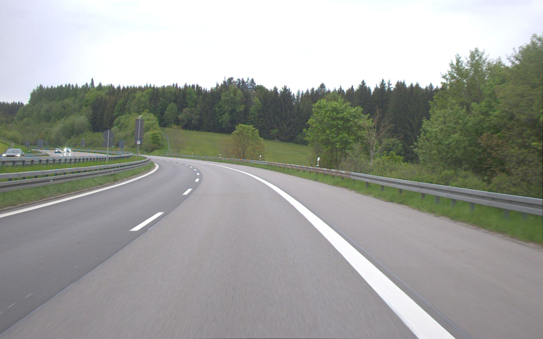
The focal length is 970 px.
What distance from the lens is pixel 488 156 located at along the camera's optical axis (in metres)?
48.2

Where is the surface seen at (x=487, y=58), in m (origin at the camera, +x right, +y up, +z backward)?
(12.65, 6.22, -56.41)

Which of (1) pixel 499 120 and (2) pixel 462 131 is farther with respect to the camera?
(2) pixel 462 131

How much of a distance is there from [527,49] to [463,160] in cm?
702

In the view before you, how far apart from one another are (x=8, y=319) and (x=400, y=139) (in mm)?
72100

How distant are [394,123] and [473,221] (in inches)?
2264

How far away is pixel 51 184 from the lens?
111 ft

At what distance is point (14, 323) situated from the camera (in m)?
8.74

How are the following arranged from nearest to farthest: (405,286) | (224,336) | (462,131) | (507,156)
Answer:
(224,336) → (405,286) → (507,156) → (462,131)

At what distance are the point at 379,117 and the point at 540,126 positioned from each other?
3845cm

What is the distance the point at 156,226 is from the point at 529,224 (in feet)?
25.0

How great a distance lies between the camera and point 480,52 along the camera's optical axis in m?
56.4

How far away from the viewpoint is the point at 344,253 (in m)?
15.1

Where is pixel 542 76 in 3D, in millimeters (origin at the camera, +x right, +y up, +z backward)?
(10324, 3354, -36688)

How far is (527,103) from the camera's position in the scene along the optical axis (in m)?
37.5

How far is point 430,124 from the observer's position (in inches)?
1930

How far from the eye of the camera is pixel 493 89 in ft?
164

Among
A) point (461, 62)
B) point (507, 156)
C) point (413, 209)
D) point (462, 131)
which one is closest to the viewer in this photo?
point (413, 209)

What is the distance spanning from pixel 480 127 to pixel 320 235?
31.0m

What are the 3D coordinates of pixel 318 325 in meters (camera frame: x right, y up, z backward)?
(0.43, -1.42, -8.68)

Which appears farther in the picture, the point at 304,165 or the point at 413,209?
the point at 304,165

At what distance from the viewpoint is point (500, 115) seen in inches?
1898

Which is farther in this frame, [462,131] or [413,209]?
[462,131]
